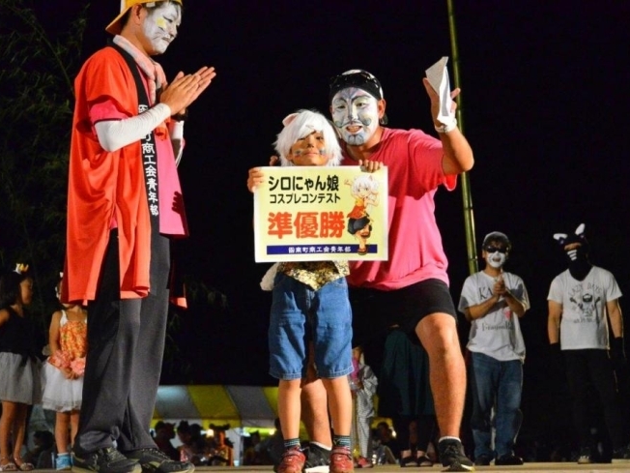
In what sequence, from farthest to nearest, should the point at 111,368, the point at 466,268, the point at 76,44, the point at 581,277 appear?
1. the point at 466,268
2. the point at 76,44
3. the point at 581,277
4. the point at 111,368

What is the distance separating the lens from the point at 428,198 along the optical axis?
245 inches

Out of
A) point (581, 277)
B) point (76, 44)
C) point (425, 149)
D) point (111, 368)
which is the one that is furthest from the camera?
point (76, 44)

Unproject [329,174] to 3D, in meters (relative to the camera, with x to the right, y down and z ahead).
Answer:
(0.08, -0.33, 5.80)

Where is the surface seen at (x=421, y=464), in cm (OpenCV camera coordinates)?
(103, 221, 1053)

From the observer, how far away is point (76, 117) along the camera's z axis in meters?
5.28

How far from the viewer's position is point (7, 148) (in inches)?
553

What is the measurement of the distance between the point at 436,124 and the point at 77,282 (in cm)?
196

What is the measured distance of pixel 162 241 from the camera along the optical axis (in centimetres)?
526

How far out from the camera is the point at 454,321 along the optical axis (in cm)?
595

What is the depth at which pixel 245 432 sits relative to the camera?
28.6m

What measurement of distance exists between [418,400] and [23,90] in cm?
669

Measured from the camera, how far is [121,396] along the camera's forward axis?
5.02 metres

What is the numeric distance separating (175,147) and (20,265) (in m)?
5.61

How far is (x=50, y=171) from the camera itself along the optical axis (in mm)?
14013

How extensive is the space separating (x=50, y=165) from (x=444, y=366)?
29.1 ft

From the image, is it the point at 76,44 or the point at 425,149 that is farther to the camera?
the point at 76,44

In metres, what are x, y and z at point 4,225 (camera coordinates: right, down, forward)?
(-4.36, -0.15, 15.26)

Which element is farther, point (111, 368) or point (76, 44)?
point (76, 44)

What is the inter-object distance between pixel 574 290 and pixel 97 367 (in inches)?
257

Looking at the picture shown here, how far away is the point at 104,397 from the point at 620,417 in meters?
6.71

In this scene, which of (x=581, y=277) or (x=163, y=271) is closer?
(x=163, y=271)

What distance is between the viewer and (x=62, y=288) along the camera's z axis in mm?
5151
